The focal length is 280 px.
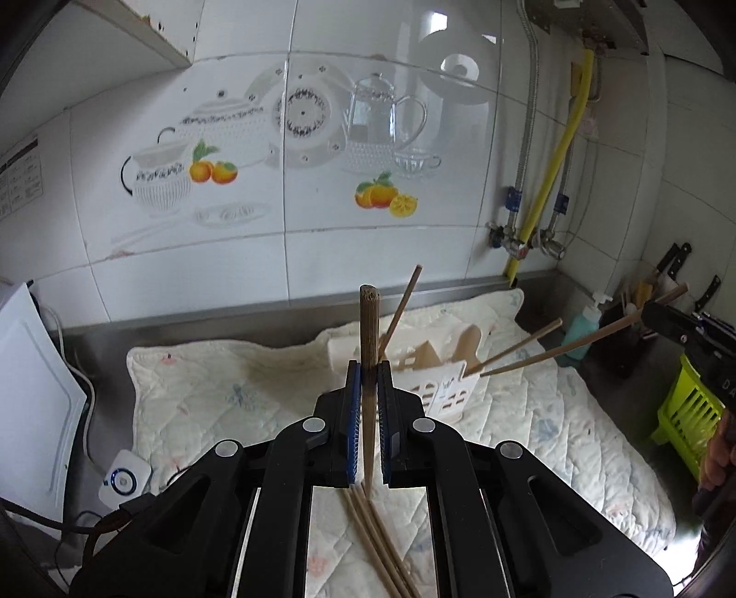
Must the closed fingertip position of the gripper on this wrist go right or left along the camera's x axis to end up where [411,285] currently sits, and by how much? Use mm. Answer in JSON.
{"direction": "right", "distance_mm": 46}

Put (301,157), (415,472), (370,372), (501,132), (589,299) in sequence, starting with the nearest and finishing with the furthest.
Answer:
(415,472)
(370,372)
(301,157)
(501,132)
(589,299)

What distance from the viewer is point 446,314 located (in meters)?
0.508

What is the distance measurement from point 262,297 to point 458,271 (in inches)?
13.79

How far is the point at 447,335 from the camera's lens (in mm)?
358

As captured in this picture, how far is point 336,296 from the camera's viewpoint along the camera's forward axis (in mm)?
449

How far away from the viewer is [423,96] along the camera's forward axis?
0.325m

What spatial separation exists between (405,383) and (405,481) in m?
0.228

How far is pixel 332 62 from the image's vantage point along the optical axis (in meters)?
0.264

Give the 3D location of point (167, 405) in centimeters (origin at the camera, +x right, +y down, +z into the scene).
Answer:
(-32.0, 17.1, 33.7)

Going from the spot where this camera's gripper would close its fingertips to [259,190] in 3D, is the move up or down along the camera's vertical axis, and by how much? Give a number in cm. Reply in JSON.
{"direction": "up", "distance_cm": 17.3}

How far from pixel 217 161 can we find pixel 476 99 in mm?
390

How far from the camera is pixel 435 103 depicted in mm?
334

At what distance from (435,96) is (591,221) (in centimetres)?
48.2

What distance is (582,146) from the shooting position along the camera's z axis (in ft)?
1.496

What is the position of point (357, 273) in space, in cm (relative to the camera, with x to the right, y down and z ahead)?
(-2.2, -3.8, 44.6)

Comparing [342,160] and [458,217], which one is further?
[458,217]

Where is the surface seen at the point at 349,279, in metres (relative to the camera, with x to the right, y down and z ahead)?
(-0.034, -0.028, 0.449)

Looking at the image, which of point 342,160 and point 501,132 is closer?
point 342,160

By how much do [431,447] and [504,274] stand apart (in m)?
0.575

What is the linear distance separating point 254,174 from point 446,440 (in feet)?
1.166

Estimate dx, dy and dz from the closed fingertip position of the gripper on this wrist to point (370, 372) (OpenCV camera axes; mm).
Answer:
(0, -2, -9)

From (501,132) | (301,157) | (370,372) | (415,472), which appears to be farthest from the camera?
(501,132)

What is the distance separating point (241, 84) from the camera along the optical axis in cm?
24.4

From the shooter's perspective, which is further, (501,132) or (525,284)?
(525,284)

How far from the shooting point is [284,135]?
300 millimetres

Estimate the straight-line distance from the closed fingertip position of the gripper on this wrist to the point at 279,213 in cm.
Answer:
29.4
